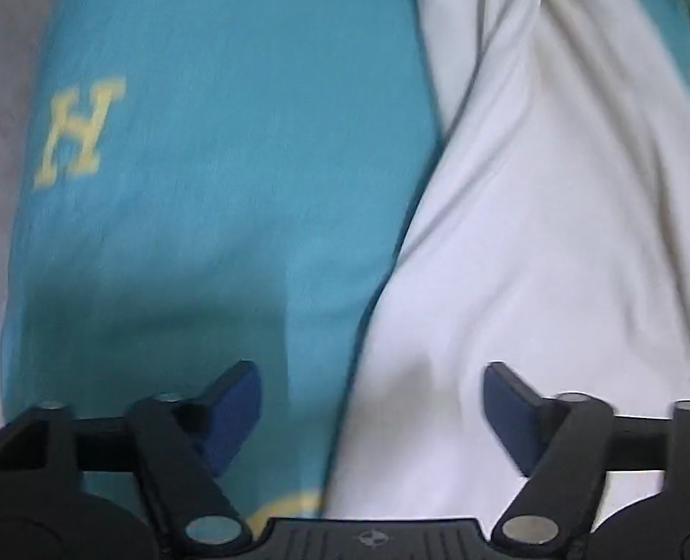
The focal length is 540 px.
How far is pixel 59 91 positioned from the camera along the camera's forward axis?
209 mm

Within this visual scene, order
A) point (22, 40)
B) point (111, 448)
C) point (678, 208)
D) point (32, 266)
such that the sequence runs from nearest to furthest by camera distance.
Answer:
point (111, 448) < point (32, 266) < point (678, 208) < point (22, 40)

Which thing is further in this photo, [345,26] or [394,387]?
[345,26]

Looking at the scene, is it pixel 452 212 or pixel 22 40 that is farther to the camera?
pixel 22 40

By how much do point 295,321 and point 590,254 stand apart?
0.163 meters

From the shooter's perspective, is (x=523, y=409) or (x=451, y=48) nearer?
(x=523, y=409)

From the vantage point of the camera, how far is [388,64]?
0.822 feet

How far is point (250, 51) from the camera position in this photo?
0.224 metres

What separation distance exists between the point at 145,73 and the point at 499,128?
6.69 inches

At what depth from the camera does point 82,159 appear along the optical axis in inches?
7.85

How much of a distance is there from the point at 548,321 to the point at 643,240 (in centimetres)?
10.1

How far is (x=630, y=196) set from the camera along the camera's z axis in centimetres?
29.1

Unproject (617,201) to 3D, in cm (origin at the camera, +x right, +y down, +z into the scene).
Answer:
(15.8, -4.4, 28.4)

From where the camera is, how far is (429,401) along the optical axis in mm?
213

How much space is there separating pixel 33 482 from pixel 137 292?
129 mm

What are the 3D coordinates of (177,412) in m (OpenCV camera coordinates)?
(-0.034, 0.027, 0.105)

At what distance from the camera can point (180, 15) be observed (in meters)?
0.218

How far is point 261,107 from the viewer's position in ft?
0.723

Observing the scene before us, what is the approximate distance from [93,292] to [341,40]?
16.2 centimetres

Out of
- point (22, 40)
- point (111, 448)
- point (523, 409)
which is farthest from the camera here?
point (22, 40)

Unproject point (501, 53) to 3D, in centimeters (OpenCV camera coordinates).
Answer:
(8.4, -12.2, 26.6)

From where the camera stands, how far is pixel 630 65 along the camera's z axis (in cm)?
30.0
